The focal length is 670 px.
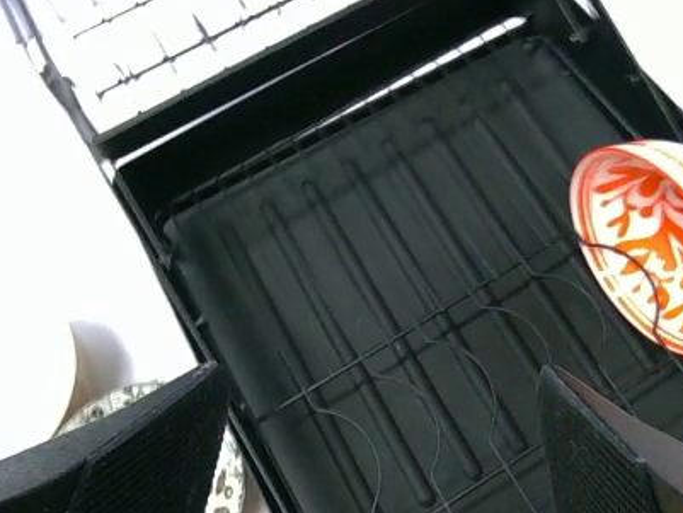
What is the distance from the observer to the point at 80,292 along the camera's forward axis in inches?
18.80

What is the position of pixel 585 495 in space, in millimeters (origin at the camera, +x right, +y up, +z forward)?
(41, -40, 106)

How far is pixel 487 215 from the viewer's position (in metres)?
0.415

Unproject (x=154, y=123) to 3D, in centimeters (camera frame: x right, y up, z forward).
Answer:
(-9.0, 6.4, 33.8)

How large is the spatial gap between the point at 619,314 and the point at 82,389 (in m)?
0.321

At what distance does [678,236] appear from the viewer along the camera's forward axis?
0.346 metres

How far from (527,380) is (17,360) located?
13.23 inches

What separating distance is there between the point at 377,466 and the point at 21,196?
1.115 ft

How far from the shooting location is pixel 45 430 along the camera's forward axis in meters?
0.438

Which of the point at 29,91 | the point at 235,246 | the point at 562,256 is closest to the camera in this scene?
the point at 562,256

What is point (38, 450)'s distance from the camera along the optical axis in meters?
0.098

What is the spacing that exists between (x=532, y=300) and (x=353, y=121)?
16.8 centimetres

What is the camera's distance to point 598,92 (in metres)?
0.408

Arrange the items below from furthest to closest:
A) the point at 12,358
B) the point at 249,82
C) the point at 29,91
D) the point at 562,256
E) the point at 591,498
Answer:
the point at 29,91
the point at 12,358
the point at 562,256
the point at 249,82
the point at 591,498

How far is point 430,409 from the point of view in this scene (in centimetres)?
37.5

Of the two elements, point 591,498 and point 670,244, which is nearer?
point 591,498

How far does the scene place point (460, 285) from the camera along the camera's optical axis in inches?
15.80

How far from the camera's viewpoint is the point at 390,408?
0.379 metres

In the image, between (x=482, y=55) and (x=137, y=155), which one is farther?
(x=482, y=55)

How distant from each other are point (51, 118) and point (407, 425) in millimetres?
373

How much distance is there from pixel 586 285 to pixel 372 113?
0.594 feet

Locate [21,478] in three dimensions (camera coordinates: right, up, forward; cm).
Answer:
(-4.0, -2.8, 8.5)

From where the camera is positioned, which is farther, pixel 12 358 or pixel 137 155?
pixel 12 358
